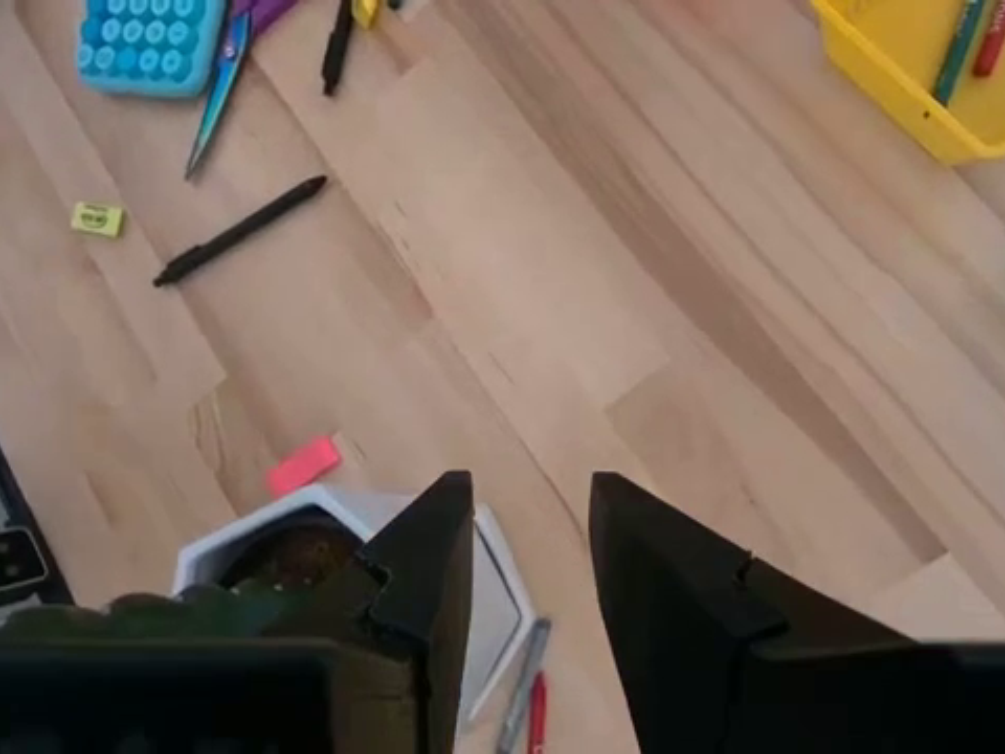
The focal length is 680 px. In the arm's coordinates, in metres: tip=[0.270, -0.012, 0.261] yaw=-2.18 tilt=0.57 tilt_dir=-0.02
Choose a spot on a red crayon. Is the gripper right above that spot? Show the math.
Red crayon: at (989, 53)
Spot straight below the gripper: (663, 466)
Offset right in the image ≈ 0.158 m
Offset up in the image ≈ 0.198 m
Image right, in the arm's axes = (cos(yaw), sin(yaw)) = (cos(-2.18), sin(-2.18)) = (-0.572, -0.820)
Image up, in the arm's axes = (-sin(yaw), cos(yaw)) = (0.820, -0.572)
Move = offset right × image right + offset up × image up = 0.158 × (-0.572, -0.820) + 0.198 × (0.820, -0.572) = (0.072, -0.243) m
New position = tip + move = (0.270, -0.012) + (0.072, -0.243) = (0.342, -0.255) m
Length of the move = √(0.072² + (-0.243)²) = 0.253 m
Lined up (within 0.02 m)? 0.253 ≥ 0.02, so no
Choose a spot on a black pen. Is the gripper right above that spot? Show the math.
Black pen: at (197, 254)
Spot straight below the gripper: (663, 466)
Offset right in the image ≈ -0.298 m
Offset up in the image ≈ 0.141 m
Image right, in the arm's axes = (cos(yaw), sin(yaw)) = (cos(-2.18), sin(-2.18)) = (-0.572, -0.820)
Image up, in the arm's axes = (-sin(yaw), cos(yaw)) = (0.820, -0.572)
Move = offset right × image right + offset up × image up = -0.298 × (-0.572, -0.820) + 0.141 × (0.820, -0.572) = (0.286, 0.164) m
New position = tip + move = (0.270, -0.012) + (0.286, 0.164) = (0.556, 0.152) m
Length of the move = √(0.286² + 0.164²) = 0.330 m
Lined up (within 0.02 m)? 0.330 ≥ 0.02, so no
